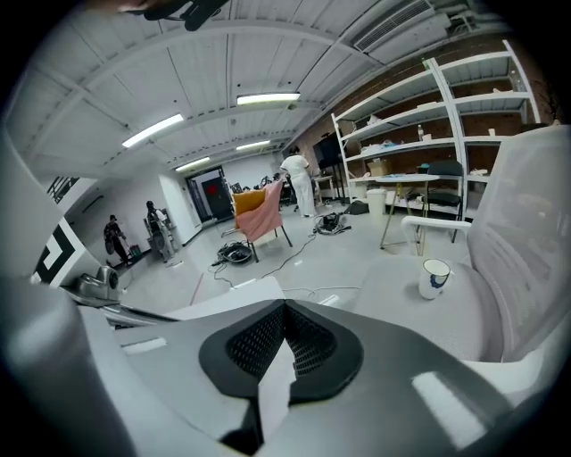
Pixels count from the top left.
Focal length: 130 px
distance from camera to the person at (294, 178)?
~262 cm.
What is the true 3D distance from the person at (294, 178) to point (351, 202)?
~126 cm.
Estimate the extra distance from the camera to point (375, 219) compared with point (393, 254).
~80 cm.
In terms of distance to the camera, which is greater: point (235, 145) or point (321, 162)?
Point (235, 145).
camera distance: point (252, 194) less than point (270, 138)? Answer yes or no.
Yes.
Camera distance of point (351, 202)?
~258 cm.
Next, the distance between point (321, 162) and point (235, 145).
~303 cm.
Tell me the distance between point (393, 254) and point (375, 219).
~97 cm.
